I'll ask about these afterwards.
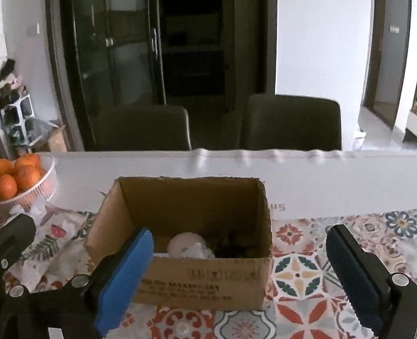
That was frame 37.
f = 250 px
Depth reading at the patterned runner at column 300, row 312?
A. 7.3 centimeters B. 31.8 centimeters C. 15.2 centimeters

B.

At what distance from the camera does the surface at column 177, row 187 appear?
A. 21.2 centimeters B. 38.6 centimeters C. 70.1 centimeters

B.

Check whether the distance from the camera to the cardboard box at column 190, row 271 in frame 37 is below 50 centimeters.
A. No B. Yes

B.

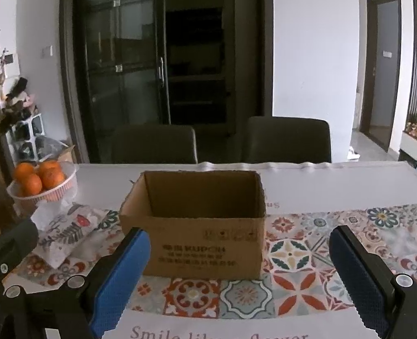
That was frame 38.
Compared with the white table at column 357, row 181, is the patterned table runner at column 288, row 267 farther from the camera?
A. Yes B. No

B.

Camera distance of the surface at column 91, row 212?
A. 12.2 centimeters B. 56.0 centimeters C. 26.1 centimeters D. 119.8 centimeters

B.

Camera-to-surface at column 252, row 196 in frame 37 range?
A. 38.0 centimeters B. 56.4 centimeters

A.

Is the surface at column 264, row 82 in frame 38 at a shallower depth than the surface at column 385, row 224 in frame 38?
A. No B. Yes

A.

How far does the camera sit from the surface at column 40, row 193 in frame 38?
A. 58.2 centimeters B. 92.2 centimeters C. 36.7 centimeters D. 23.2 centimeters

A.

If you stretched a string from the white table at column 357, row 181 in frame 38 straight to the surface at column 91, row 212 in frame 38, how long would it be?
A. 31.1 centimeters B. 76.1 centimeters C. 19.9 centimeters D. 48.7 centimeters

B.

